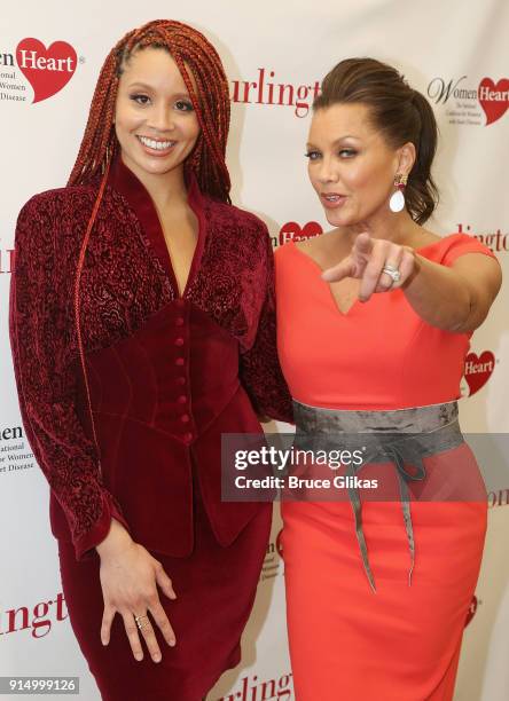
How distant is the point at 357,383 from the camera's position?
60.1 inches

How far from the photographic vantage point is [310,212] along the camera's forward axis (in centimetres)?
225

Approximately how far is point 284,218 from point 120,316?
0.95 meters

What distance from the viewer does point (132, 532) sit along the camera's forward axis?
144 cm

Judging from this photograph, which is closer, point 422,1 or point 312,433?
point 312,433

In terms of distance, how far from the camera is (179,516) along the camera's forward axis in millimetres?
1453

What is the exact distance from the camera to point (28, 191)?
189 centimetres

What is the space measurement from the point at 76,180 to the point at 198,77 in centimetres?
28

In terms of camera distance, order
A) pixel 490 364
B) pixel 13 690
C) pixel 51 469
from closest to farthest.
pixel 51 469 → pixel 13 690 → pixel 490 364

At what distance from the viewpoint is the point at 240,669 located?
2.41 m

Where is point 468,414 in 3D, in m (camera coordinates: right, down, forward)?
(0.66, 0.20, 2.57)

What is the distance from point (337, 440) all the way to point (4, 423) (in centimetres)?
85

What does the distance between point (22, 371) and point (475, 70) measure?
1634 mm

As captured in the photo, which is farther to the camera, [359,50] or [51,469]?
[359,50]

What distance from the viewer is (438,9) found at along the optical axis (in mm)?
2264

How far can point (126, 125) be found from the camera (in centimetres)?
139

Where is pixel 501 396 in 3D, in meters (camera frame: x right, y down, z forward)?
(0.77, 0.15, 2.59)

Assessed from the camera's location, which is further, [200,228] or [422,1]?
[422,1]

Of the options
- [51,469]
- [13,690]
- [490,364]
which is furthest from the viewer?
[490,364]

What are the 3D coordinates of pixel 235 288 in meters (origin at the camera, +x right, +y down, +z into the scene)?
(-0.03, -0.11, 1.49)

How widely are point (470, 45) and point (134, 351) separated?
1482 millimetres

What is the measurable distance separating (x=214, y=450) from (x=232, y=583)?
27 centimetres

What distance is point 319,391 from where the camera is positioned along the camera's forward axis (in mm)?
1563
